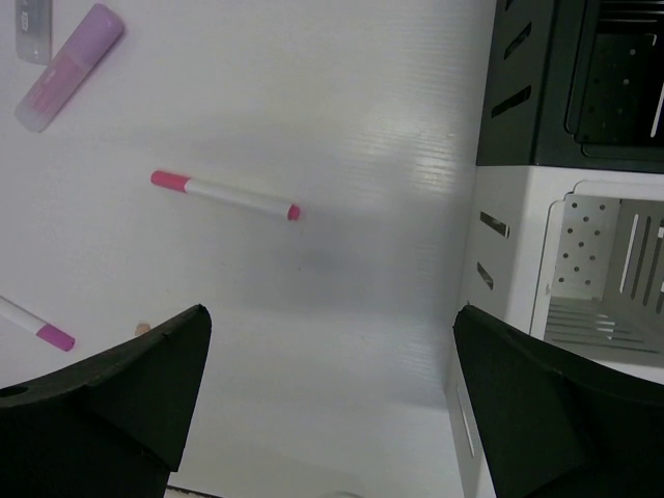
From where this photo was taken, how far away is the surface at column 561, row 414? Roughly is fine.
~8 cm
Give me the range from the camera to the white slatted rack located at column 581, row 259. Roughly is fine.
~28 cm
From the camera's point of view, is the black holder located at column 581, row 83 or the surface at column 491, row 272 farther away?
The surface at column 491, row 272
Between the black holder located at column 581, row 83 and the white slatted rack located at column 581, row 259, what's the distance? Roughly is fine.
~15 cm
depth of the surface at column 600, row 68
Roughly is fine.
~25 cm
Is the surface at column 59, row 451 further away from the camera than the surface at column 348, row 425? Reply YES or NO.
NO
From where this photo was taken, how far away is the surface at column 279, row 20? Roughly is fine.
~30 cm
For this image, is the surface at column 543, row 398 less than 5 cm away from the camera? Reply YES or NO.
NO
